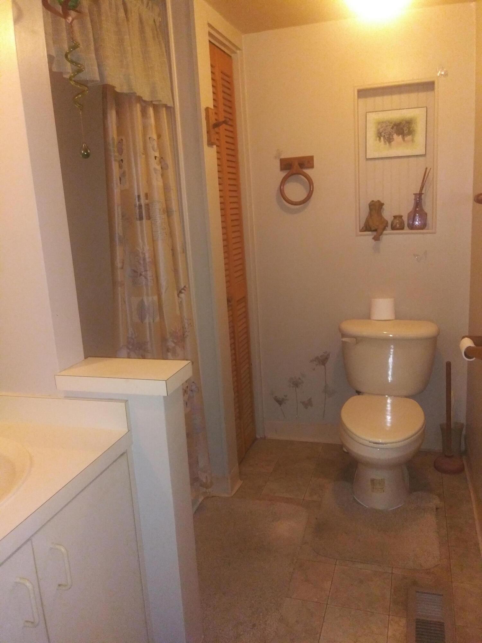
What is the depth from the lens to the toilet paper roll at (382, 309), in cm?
249.0
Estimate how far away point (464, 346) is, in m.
1.70
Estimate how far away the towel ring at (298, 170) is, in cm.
256.1
